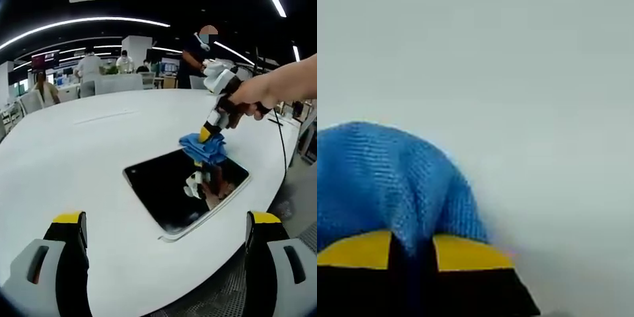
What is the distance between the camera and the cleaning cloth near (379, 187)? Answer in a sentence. The camera is 10.9 cm from the cleaning cloth near (379, 187).
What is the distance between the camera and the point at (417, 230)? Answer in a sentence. The camera is 10.7 cm from the point at (417, 230).
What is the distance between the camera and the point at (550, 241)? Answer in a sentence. The camera is 13.9 cm from the point at (550, 241).
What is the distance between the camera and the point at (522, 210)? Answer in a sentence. The camera is 14.1 cm from the point at (522, 210).
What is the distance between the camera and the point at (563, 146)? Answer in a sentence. The camera is 14.4 cm from the point at (563, 146).
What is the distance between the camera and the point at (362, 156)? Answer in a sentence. The camera is 11.0 cm from the point at (362, 156).
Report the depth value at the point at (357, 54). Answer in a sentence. The camera is 14.9 cm from the point at (357, 54).
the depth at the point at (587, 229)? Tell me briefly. Estimated at 14.0 cm.
